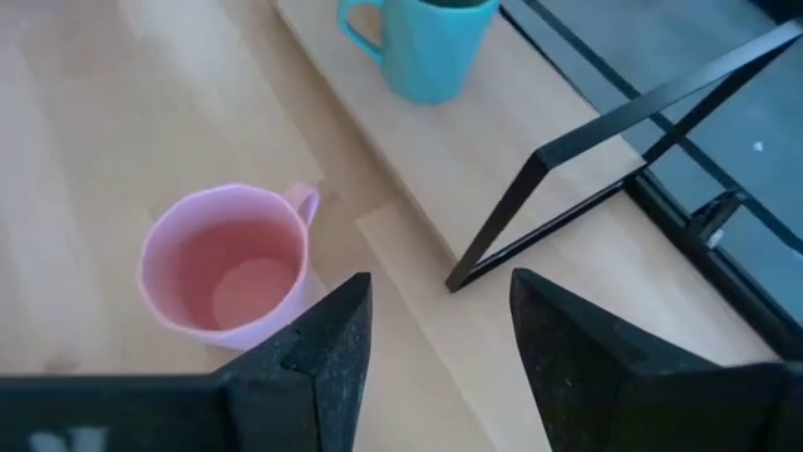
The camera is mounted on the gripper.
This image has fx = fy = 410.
[request] Is the end effector positioned to the left of the pink mug @ <227, 288>? Write 1 for yes and 0 for no.
[reply] 0
[request] For the pink mug @ <227, 288> to end up at the blue-lined mug @ <433, 29>, does it shift right or left?
[reply] right
[request] vertically in the picture, does the pink mug @ <227, 288> go down or up to reach the blue-lined mug @ <433, 29>?
[reply] up
[request] If the gripper travels 10in the way it's pointing, do its fingertips pass the point level with the pink mug @ <227, 288>? Write 1 for yes and 0 for no.
[reply] 1
